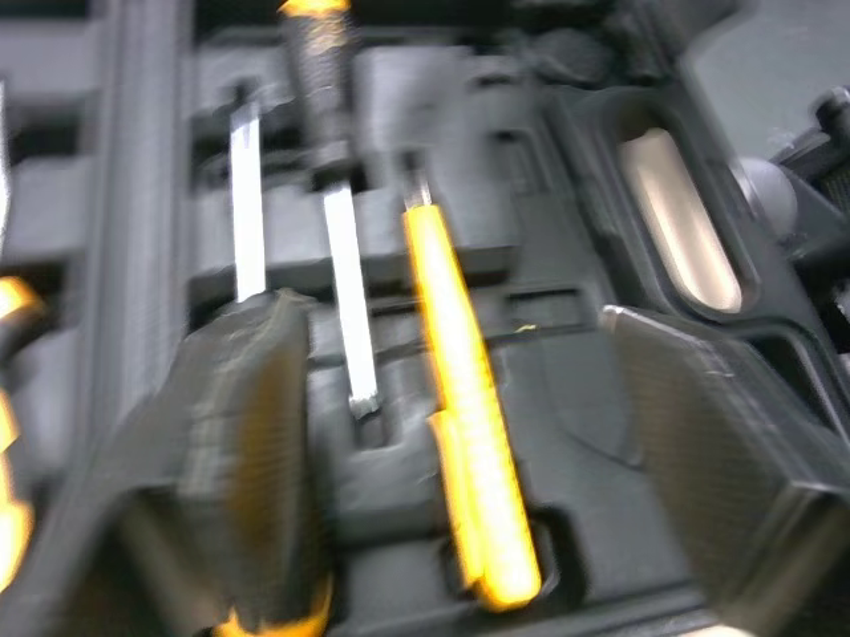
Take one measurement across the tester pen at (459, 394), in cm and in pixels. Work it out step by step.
Actual span ≈ 11.3 cm
Endpoints: (415, 193), (507, 608)
Apparent span = √((507 − 415)² + (608 − 193)²) = 425 px
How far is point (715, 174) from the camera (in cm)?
18.2
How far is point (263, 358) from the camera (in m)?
0.069
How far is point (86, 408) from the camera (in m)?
0.116
